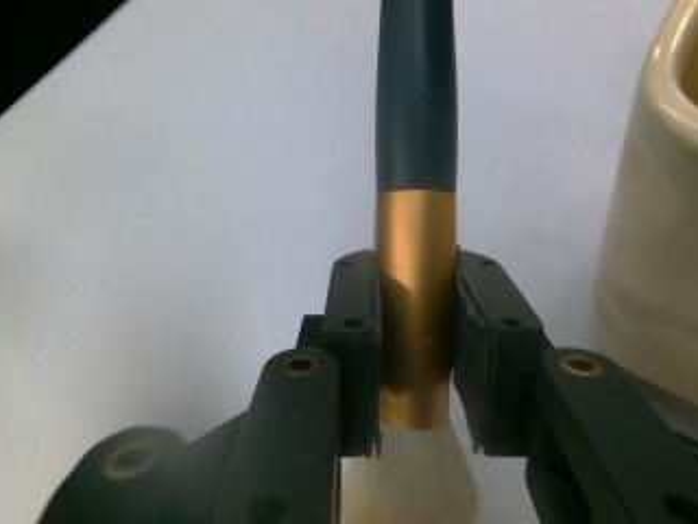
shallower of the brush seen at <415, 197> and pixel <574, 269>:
brush seen at <415, 197>
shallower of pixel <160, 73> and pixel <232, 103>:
pixel <232, 103>
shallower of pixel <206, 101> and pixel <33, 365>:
pixel <33, 365>
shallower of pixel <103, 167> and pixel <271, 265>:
pixel <271, 265>
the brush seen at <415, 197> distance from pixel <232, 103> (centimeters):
24.7
